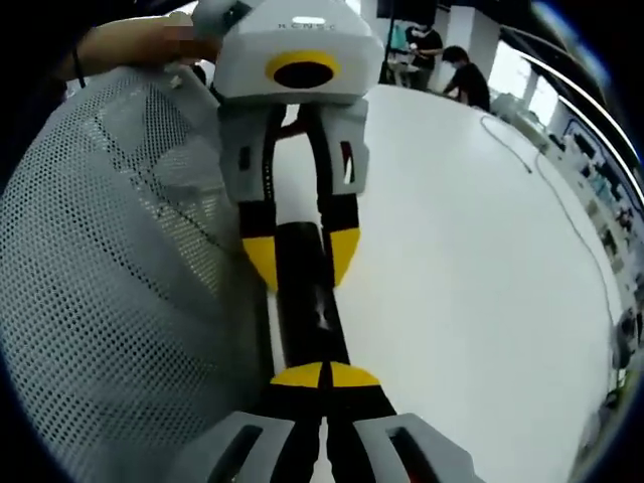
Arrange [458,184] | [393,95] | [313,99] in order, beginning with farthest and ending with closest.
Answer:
[393,95] > [458,184] > [313,99]

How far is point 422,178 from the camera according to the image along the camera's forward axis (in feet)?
0.790

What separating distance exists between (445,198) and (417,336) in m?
0.176

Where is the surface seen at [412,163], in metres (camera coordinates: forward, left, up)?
(0.258, -0.126, 0.137)

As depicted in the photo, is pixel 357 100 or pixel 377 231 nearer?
pixel 357 100

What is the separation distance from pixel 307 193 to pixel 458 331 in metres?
0.198

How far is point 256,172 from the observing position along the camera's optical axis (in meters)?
0.111

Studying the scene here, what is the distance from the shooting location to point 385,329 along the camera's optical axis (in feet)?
0.492

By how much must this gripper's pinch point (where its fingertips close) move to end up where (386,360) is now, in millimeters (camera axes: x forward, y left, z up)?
(10, -36, -17)

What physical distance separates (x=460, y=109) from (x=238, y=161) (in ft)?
2.731

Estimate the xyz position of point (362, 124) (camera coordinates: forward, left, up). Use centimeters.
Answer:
(10.7, -2.4, 8.2)

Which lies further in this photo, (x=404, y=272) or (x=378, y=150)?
(x=378, y=150)

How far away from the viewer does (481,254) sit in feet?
0.608

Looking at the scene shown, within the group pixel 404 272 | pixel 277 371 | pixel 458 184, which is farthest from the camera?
pixel 458 184

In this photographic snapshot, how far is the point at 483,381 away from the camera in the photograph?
0.399ft

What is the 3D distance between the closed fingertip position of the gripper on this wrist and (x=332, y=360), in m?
0.010

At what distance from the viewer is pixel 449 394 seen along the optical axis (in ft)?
0.395

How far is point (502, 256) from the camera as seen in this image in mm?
185

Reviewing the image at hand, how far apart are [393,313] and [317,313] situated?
6.2 cm

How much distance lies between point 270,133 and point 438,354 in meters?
0.193

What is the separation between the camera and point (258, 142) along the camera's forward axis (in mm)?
101

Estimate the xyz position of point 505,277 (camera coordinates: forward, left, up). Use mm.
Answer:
(171, -204, -18)

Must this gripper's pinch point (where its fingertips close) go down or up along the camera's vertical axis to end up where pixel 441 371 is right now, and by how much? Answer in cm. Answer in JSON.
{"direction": "down", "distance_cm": 3.1}

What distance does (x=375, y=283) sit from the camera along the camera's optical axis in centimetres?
16.9

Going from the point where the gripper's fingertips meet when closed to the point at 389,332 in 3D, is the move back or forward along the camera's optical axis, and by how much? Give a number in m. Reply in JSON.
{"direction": "forward", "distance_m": 0.021}

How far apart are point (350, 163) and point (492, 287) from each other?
0.607ft
